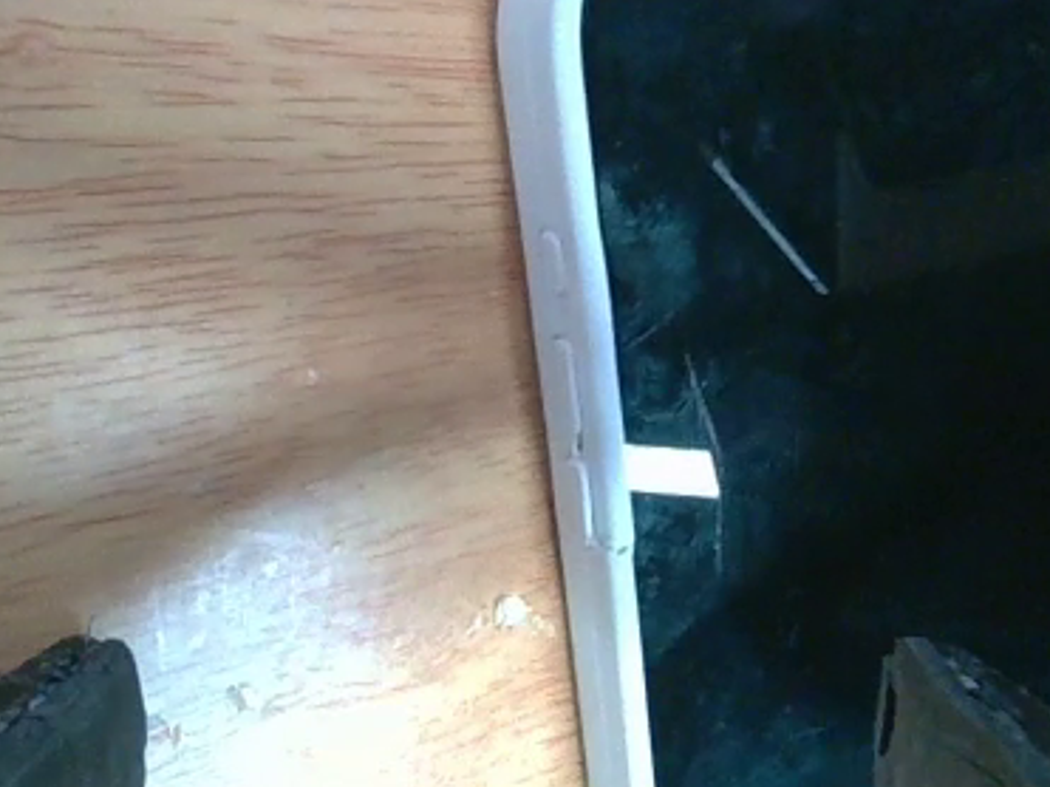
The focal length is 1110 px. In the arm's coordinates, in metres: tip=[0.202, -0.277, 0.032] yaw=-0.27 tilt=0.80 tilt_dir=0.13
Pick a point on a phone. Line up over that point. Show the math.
Phone: at (808, 106)
Where the gripper would land: (339, 609)
Gap right in the image: about 0.050 m
Gap up in the image: about 0.051 m
Image right, in the arm's axes = (cos(yaw), sin(yaw)) = (cos(-0.27), sin(-0.27)) = (0.964, -0.267)
Image up, in the arm's axes = (-sin(yaw), cos(yaw)) = (0.267, 0.964)
Move = gap right * image right + gap up * image up = 0.050 * (0.964, -0.267) + 0.051 * (0.267, 0.964) = (0.062, 0.036) m
Target = tip + move = (0.202, -0.277) + (0.062, 0.036) = (0.264, -0.241) m
Length of the move = sqrt(0.062^2 + 0.036^2) = 0.072 m
Already lined up (within 0.02 m)? 0.072 >= 0.02, so no
